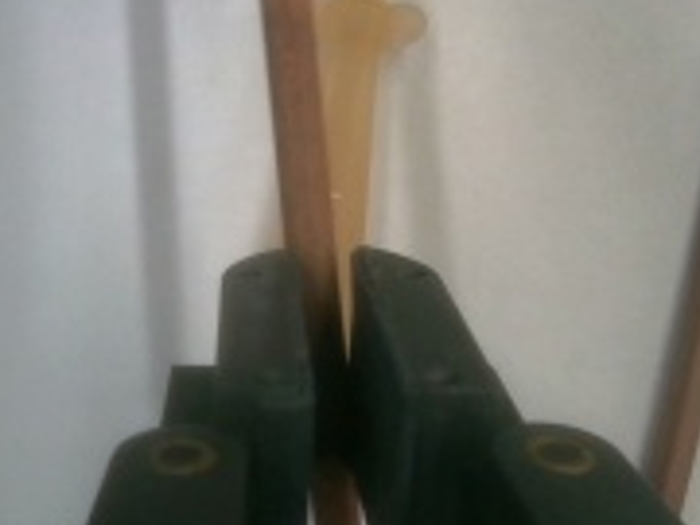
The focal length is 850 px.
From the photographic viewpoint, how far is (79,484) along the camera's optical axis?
16.2 cm

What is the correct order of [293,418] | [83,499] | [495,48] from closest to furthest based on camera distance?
1. [293,418]
2. [83,499]
3. [495,48]

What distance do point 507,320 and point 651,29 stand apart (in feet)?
0.235

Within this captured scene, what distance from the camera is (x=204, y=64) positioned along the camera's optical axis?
174mm

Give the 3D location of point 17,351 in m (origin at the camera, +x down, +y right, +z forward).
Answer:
(0.018, -0.066, 0.162)

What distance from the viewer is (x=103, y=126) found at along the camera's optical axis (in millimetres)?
169

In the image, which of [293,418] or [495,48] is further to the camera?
[495,48]

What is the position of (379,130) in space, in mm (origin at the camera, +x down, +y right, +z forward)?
(-28, 6, 180)

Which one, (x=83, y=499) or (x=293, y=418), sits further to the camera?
(x=83, y=499)

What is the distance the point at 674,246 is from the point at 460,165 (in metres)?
0.049

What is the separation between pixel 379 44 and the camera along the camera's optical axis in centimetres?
17.2

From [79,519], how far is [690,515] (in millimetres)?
125

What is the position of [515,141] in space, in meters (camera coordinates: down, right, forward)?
(-0.026, 0.034, 0.184)

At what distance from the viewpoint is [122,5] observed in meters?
0.172

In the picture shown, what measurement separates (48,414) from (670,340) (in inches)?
5.09

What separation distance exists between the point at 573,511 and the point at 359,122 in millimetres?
117

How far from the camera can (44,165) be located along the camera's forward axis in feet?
0.545

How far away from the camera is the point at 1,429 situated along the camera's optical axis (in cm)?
16.0

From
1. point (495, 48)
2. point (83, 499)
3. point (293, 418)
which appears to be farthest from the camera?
point (495, 48)

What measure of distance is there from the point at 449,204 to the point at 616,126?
0.133 ft

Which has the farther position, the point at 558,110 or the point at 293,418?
the point at 558,110

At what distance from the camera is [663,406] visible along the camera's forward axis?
185 millimetres

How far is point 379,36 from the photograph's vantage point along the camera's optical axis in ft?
0.563
